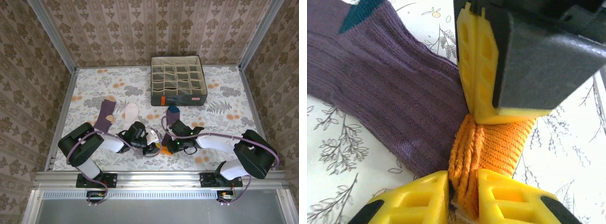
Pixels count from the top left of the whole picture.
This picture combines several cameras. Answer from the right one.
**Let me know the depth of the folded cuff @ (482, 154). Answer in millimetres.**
It's about 98 millimetres away.

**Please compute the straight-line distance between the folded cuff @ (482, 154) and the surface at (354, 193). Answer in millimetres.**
It comes to 70 millimetres.

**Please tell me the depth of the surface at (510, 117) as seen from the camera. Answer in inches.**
Roughly 3.4 inches.

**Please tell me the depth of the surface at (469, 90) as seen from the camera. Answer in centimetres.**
Roughly 10.8 centimetres from the viewpoint.

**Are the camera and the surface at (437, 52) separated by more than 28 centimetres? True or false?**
false

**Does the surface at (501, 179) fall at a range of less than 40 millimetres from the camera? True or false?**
false

